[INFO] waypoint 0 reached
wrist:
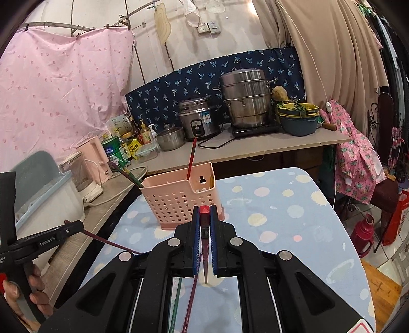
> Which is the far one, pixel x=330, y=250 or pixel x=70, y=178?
pixel x=70, y=178
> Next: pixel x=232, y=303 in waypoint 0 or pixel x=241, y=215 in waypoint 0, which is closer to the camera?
pixel x=232, y=303 in waypoint 0
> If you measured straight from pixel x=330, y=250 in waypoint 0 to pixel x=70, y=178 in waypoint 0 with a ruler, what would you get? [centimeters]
75.5 cm
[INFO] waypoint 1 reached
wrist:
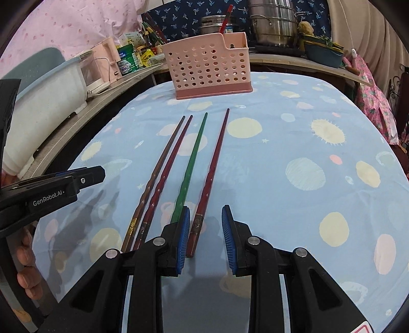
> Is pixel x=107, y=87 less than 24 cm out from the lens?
no
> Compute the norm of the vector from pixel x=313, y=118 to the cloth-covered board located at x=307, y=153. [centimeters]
9.9 cm
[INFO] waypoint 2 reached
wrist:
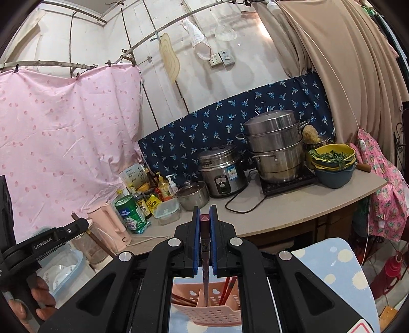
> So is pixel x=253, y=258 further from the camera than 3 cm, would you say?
yes
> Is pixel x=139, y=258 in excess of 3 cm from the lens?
yes
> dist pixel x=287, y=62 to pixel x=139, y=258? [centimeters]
126.4 cm
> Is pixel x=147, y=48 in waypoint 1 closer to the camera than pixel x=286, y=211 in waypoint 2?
no
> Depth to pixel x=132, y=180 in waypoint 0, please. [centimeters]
35.8 cm
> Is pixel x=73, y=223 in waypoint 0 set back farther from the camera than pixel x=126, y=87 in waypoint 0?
no
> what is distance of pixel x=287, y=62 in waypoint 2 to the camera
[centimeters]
81.2 cm
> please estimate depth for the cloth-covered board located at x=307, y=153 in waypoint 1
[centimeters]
16.7 cm
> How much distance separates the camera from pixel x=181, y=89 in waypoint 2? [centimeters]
109.0 cm
